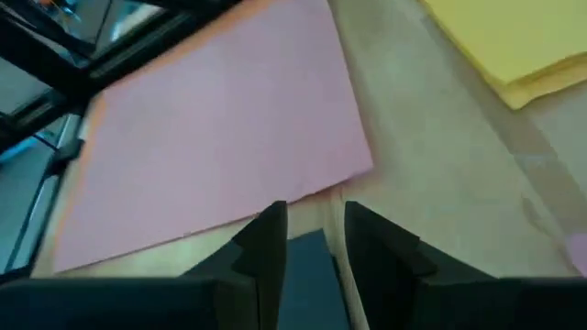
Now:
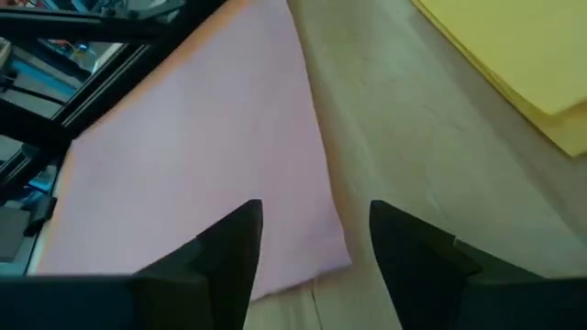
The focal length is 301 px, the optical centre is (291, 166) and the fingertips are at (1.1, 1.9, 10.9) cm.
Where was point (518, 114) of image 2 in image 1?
[486, 82]
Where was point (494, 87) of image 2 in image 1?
[472, 65]
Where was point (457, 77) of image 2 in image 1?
[449, 58]
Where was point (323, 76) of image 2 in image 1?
[354, 54]
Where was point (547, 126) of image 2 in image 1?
[502, 89]
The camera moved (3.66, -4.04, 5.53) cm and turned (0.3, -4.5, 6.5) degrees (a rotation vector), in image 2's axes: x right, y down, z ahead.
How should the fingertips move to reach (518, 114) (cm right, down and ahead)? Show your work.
Same point in image 1: (486, 82)
Lens distortion: small
With the camera's turn undone = (486, 82) rotated by (-0.3, 4.5, -6.5) degrees = (509, 55)
Parallax in y = 55 - 114 = -59 px
Pixels from centre = 55 - 166 = -111 px
Depth = (focal length · move down - pixels from centre · move ahead) / parallax = (301 · (-4.04) - (-111) · 5.53) / (-59) = (-1216.04 - (-613.83)) / (-59) = -602.21 / (-59) = 10.2 cm
Right of the camera = (x - centre x) · depth / focal length = (518 - 291) · 10.2 / 301 = 7.7 cm
Down from the camera = (y - centre y) · depth / focal length = (114 - 166) · 10.2 / 301 = -1.8 cm
From the fingertips = (right, down, depth) - fingertips = (7.7, -1.8, 10.2) - (1.1, 1.9, 10.9) = (6.6, -3.7, -0.7) cm
Between the fingers? no
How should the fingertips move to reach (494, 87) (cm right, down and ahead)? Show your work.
Same point in image 1: (472, 65)
Lens distortion: small
With the camera's turn undone = (472, 65) rotated by (-0.3, 4.5, -6.5) degrees = (492, 39)
Parallax in y = 39 - 87 = -48 px
Pixels from centre = 39 - 166 = -127 px
Depth = (focal length · move down - pixels from centre · move ahead) / parallax = (301 · (-4.04) - (-127) · 5.53) / (-48) = (-1216.04 - (-702.31)) / (-48) = -513.73 / (-48) = 10.7 cm
Right of the camera = (x - centre x) · depth / focal length = (494 - 291) · 10.7 / 301 = 7.2 cm
Down from the camera = (y - centre y) · depth / focal length = (87 - 166) · 10.7 / 301 = -2.8 cm
From the fingertips = (right, down, depth) - fingertips = (7.2, -2.8, 10.7) - (1.1, 1.9, 10.9) = (6.1, -4.7, -0.2) cm
Between the fingers? no
